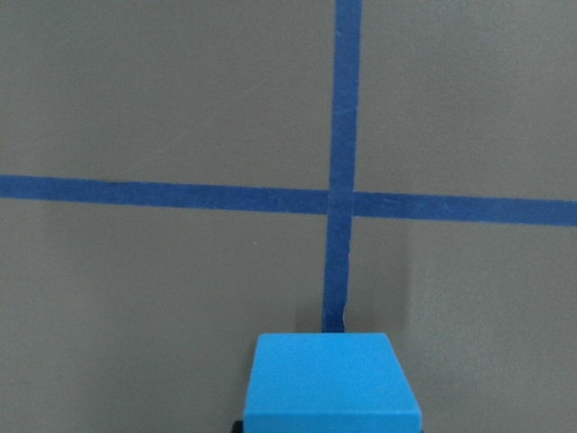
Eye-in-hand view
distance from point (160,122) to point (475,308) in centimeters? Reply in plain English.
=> 15.0 cm or so.
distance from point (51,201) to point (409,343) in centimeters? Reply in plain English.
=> 16.4 cm or so.
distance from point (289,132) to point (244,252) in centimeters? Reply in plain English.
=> 5.3 cm or so.
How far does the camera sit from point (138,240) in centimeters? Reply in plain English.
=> 17.8 cm.
